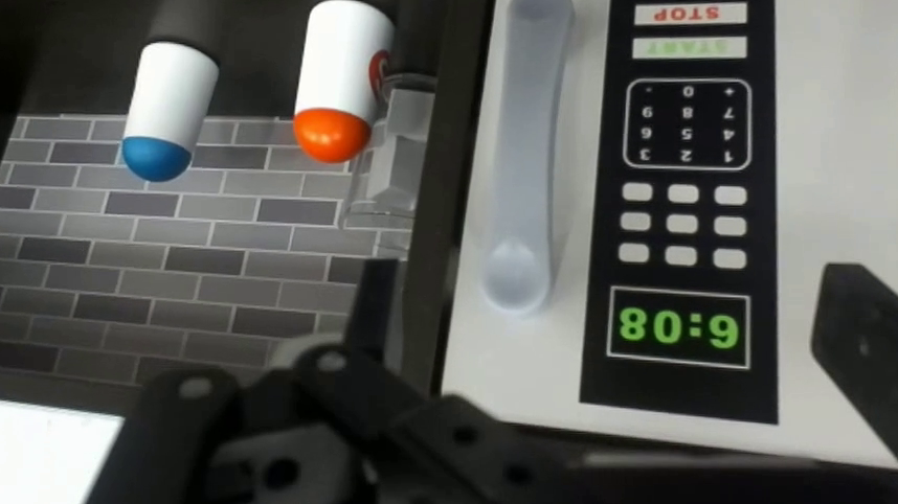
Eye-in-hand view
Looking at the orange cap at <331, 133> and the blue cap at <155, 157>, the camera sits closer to the orange cap.
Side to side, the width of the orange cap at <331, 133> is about 2.7 centimeters.
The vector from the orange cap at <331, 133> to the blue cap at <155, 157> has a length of 9.6 centimeters.
